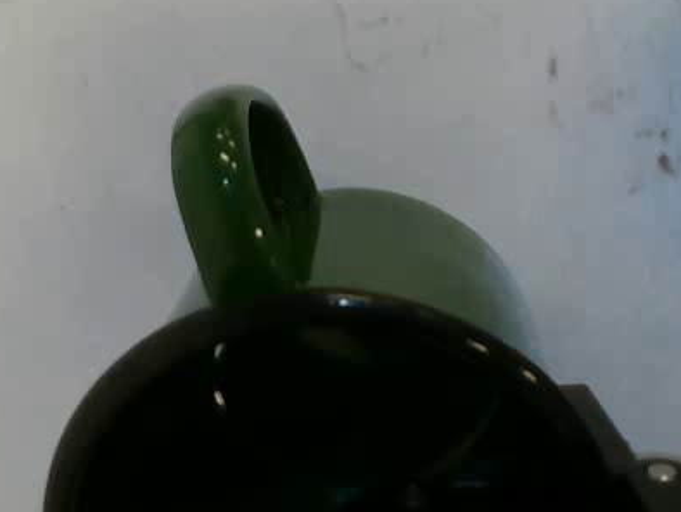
[request] How far does the point at x=171, y=265 lie from the point of view of this shot? A rough figure will do.
[reply] 29 cm
[request] From this vantage point, how far off is the point at x=617, y=16? A rough figure will do.
[reply] 26 cm
[request] Say the depth of the point at x=19, y=12. A rough figure will do.
[reply] 31 cm
[request] Can you estimate how far the point at x=23, y=154 is from the point at x=73, y=109? A rough figure will do.
[reply] 2 cm
[request] Please report the distance between the lens and the point at x=405, y=156. A rough figure will do.
[reply] 27 cm
[request] Distance from camera to the point at x=73, y=109: does it exceed 20 cm? (Y/N)
[reply] Y
[request] What's the camera's distance to the point at x=23, y=154? A rough figure will do.
[reply] 30 cm
[request] distance camera the point at x=76, y=198
A rough figure will do.
[reply] 30 cm
